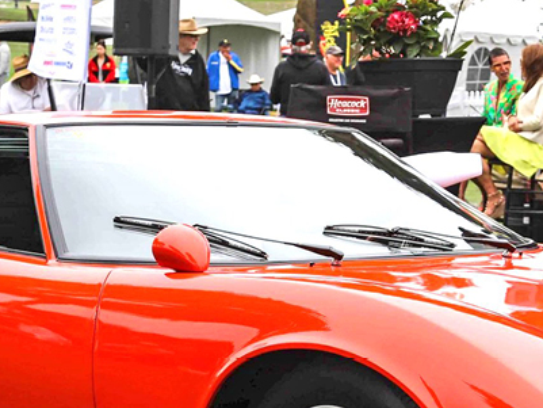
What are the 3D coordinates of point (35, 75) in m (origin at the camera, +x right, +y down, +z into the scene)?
(-1.88, -1.02, 11.63)

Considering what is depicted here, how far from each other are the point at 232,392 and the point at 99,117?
4.22ft

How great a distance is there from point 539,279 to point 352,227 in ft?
1.84

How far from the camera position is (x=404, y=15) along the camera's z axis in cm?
1388

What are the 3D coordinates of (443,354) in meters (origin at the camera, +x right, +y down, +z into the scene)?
(0.33, 0.29, 2.71)

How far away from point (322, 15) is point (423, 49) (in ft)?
20.0

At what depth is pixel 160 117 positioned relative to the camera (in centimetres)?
417

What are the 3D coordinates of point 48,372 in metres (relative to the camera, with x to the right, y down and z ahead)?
(-0.54, 0.41, 3.48)

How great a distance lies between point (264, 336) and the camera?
3003 mm

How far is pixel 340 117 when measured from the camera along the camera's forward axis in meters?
11.5

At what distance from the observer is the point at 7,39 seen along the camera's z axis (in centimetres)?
2026

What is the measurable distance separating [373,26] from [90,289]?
10.9 meters

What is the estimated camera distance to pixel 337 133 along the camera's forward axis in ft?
14.1

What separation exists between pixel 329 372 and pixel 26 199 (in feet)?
4.22

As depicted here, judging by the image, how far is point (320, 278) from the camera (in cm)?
312

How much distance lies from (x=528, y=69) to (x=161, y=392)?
7354mm

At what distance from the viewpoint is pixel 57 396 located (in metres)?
3.45

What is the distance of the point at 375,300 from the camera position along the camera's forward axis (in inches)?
115
